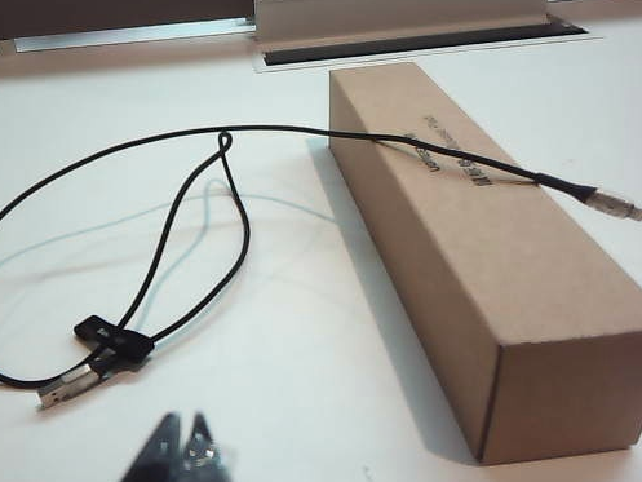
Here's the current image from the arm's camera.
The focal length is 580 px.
the box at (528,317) left/right of gripper: right
